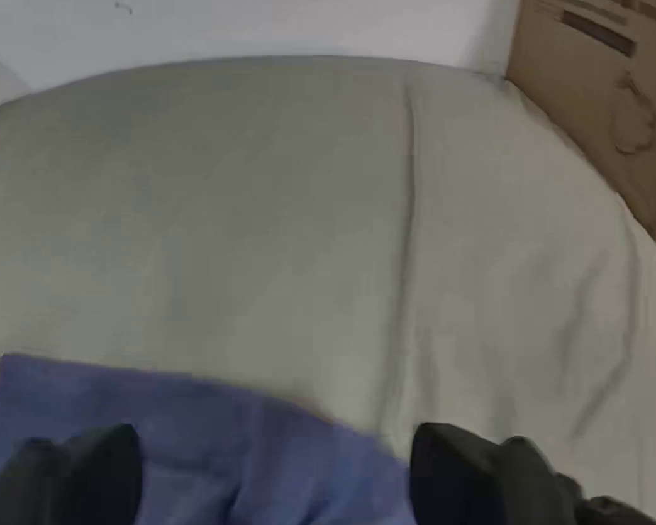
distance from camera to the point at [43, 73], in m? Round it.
0.66 m
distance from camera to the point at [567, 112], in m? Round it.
0.55 m
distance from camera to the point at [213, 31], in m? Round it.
0.67 m
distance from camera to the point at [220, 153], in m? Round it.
0.39 m
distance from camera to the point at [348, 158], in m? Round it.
0.39 m
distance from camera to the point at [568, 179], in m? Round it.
0.42 m
